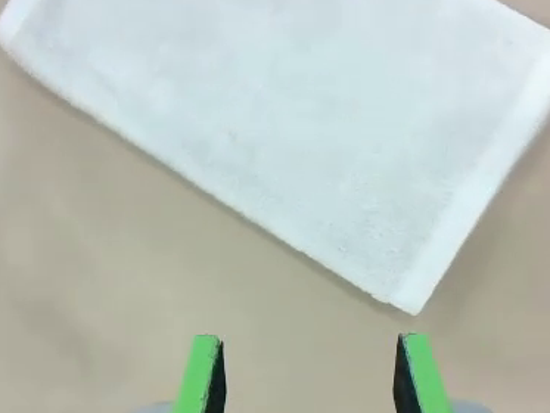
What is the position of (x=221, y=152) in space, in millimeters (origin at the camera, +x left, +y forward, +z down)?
(33, 329, -33)

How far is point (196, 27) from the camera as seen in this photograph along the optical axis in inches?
12.77

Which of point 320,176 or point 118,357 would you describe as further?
point 118,357

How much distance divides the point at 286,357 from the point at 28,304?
20.5 centimetres

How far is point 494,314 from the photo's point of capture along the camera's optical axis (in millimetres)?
301

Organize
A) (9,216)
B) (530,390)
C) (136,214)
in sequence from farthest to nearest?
(9,216) > (136,214) > (530,390)

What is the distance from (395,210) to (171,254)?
14.6 cm

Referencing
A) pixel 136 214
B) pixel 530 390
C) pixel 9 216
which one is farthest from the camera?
pixel 9 216

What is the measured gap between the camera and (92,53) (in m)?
0.344

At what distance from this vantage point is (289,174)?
12.60 inches

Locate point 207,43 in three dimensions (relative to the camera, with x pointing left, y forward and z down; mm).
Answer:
(43, 324, -102)

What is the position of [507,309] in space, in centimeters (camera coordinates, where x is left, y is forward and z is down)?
(-14.1, 29.8, 6.1)

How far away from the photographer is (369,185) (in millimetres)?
310

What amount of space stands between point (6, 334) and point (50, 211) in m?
0.117

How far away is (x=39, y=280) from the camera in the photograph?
0.375 metres

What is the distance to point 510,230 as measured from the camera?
29.4 cm

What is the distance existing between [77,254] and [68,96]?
112 mm

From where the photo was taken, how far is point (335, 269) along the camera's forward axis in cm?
32.0

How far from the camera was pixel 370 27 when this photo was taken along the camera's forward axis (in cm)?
30.0

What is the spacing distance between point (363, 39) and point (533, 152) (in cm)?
12.0

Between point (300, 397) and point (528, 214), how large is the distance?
18.6cm

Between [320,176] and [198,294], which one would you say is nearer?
[320,176]

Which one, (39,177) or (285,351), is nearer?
(285,351)
